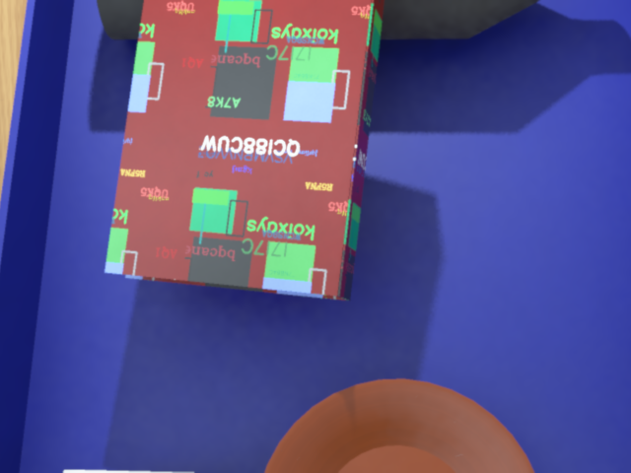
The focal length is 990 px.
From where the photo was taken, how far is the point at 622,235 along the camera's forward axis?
2.022 feet

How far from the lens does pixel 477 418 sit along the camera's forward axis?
525mm

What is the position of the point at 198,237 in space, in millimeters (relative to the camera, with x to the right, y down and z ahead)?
(-63, 1, 535)

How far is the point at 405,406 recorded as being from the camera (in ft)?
1.744

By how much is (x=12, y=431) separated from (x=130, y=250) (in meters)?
0.132

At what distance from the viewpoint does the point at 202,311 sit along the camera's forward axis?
24.09 inches

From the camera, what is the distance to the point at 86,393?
0.599 metres

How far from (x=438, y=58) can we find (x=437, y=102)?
0.033 meters

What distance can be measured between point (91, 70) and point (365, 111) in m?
0.229

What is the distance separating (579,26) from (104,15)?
0.314 m

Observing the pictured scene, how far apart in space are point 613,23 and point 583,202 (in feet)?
0.433

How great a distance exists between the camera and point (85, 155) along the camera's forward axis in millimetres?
649

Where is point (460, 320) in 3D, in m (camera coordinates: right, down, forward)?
(0.089, 0.052, 0.603)

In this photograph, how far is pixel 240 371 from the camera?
23.57 inches

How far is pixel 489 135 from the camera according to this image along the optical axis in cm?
64.2

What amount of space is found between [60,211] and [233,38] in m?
0.176

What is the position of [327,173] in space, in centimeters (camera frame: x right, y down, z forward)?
(0.7, -3.3, 52.3)

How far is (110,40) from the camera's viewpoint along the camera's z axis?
676 mm
